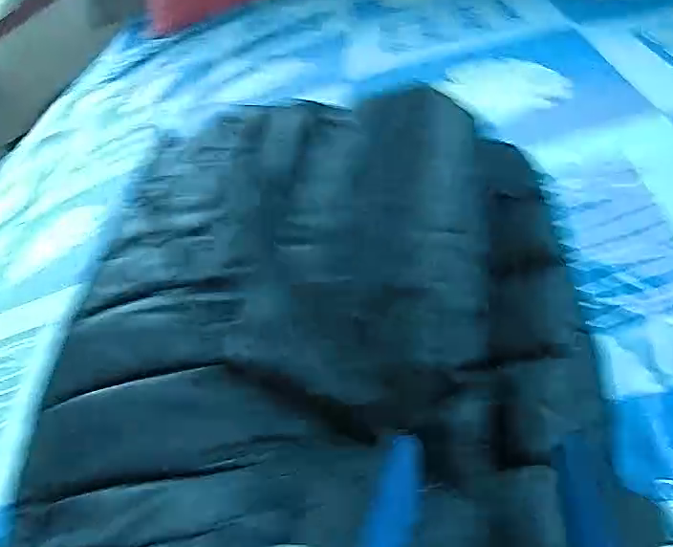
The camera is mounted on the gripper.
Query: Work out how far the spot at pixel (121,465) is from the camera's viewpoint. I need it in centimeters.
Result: 23 cm
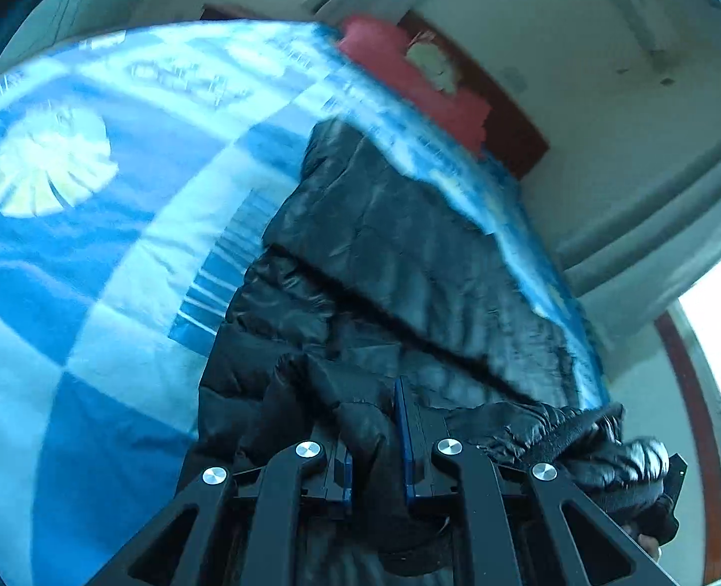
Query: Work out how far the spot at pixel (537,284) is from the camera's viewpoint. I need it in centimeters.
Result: 70 cm
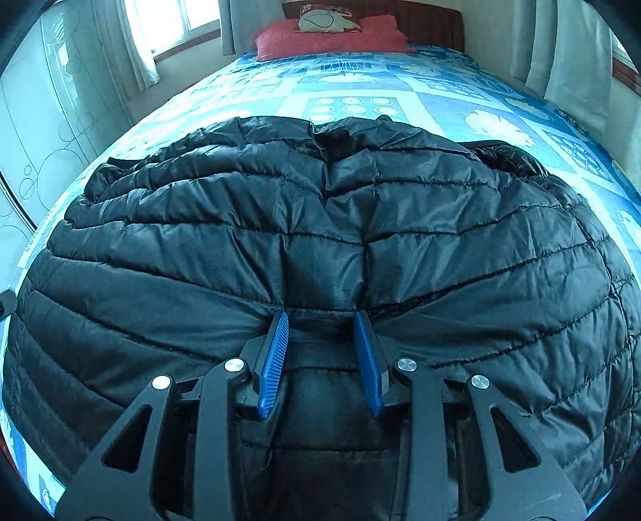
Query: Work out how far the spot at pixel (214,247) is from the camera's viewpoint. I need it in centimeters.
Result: 12 cm
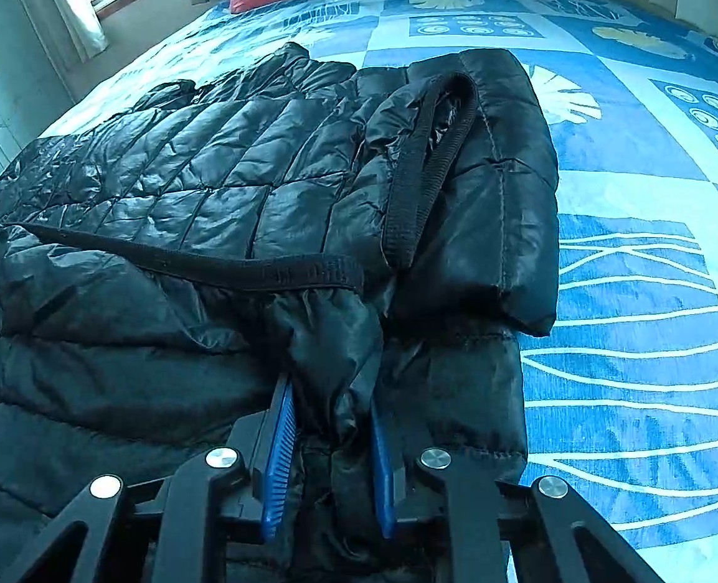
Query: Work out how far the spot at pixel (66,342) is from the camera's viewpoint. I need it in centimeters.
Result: 13 cm
